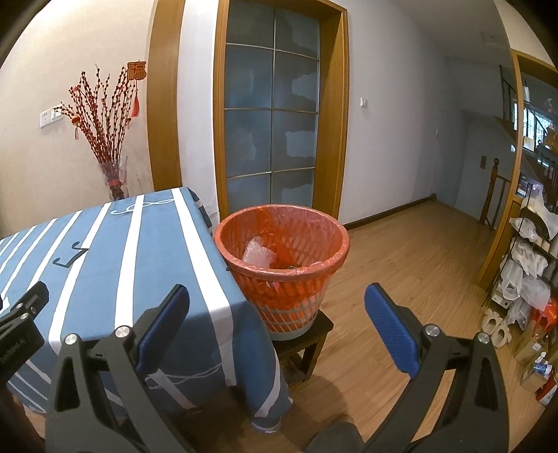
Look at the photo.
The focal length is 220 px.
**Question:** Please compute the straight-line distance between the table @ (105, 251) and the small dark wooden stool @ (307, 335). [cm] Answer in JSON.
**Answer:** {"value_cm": 53.0}

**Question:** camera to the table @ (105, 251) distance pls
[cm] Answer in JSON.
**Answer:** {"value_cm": 32.9}

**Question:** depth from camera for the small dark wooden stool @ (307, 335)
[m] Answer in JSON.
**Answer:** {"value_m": 0.523}

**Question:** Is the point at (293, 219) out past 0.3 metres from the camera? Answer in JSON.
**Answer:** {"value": true}

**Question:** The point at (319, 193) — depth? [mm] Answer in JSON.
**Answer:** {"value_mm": 1883}

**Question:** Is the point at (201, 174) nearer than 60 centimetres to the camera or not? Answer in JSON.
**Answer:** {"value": false}

